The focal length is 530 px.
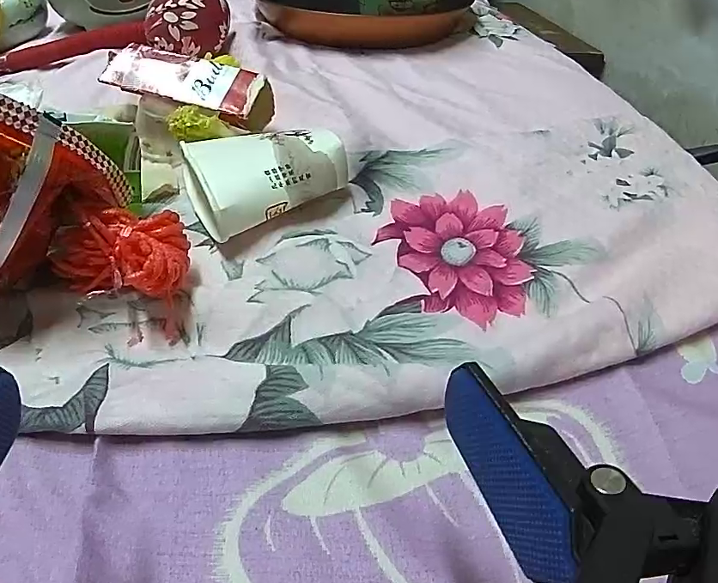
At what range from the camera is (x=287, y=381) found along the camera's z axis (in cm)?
19.8

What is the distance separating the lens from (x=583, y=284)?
0.842 feet

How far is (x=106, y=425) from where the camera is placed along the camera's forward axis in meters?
0.18

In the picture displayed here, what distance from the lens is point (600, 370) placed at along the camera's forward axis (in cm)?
22.7

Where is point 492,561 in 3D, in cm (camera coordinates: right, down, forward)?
(5.1, 9.5, 16.6)

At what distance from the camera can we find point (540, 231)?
0.28 meters

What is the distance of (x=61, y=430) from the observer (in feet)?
0.59

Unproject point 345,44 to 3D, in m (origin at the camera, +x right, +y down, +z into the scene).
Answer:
(-0.005, -0.238, 0.476)

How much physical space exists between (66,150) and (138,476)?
13.6 centimetres

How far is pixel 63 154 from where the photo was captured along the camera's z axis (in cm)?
18.7

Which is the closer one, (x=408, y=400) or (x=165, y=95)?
(x=408, y=400)

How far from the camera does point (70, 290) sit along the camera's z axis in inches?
9.14

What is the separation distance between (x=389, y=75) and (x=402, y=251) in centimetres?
23.0

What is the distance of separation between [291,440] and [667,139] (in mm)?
363

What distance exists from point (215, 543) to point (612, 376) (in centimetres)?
18.1

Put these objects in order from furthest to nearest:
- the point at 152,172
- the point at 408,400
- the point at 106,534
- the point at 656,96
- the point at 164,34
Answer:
the point at 656,96 → the point at 164,34 → the point at 152,172 → the point at 408,400 → the point at 106,534

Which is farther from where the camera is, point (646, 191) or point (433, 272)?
point (646, 191)

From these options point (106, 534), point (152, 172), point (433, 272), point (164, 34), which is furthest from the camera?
point (164, 34)

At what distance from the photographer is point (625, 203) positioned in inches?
11.95

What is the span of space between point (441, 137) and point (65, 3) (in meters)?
0.47

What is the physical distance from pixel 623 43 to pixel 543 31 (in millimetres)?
272

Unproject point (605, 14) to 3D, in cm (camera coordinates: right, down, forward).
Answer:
(74.8, -73.0, 123.7)
